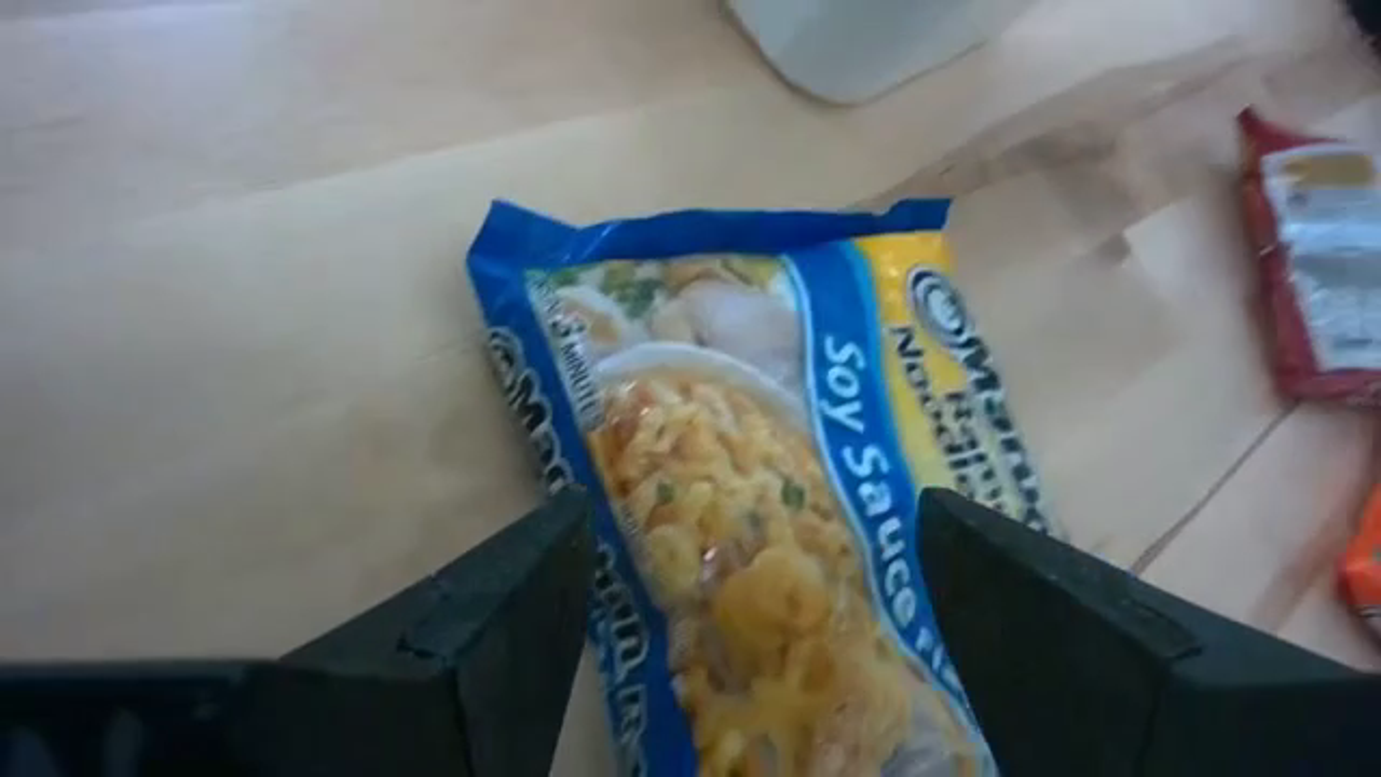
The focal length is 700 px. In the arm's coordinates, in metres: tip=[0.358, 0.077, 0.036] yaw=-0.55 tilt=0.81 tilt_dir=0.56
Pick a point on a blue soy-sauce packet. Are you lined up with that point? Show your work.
Blue soy-sauce packet: at (754, 475)
Going straight down, the gripper lands at: (750, 520)
Gap right in the image ≈ 0.001 m
Gap up in the image ≈ 0.008 m
Image right, in the arm's axes = (cos(yaw), sin(yaw)) = (cos(-0.55), sin(-0.55)) = (0.853, -0.523)
Image up, in the arm's axes = (-sin(yaw), cos(yaw)) = (0.523, 0.853)
Move = gap right × image right + gap up × image up = 0.001 × (0.853, -0.523) + 0.008 × (0.523, 0.853) = (0.005, 0.006) m
Target = tip + move = (0.358, 0.077) + (0.005, 0.006) = (0.363, 0.083) m
Length of the move = √(0.005² + 0.006²) = 0.008 m
Lined up (within 0.02 m)? 0.008 < 0.02, so yes
